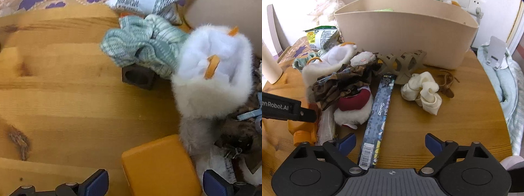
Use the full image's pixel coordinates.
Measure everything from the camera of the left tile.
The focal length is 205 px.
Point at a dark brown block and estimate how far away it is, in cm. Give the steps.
Position in the image: (138, 78)
Opposite edges: (121, 71), (155, 82)
Size in pixels = sqrt((155 - 121)**2 + (82 - 71)**2) = 36 px
Real size ~ 3.5 cm
Depth = focal length * real size / size in pixels = 205 * 3.5 / 36 = 19.9 cm
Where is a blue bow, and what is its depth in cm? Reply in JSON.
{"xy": [260, 115], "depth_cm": 13.8}
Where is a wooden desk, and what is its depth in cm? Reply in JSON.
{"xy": [52, 98], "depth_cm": 19.7}
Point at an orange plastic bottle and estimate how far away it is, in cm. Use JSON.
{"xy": [162, 178], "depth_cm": 14.1}
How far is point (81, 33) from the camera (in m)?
0.230
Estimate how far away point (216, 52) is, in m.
0.161
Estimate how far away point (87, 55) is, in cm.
22.0
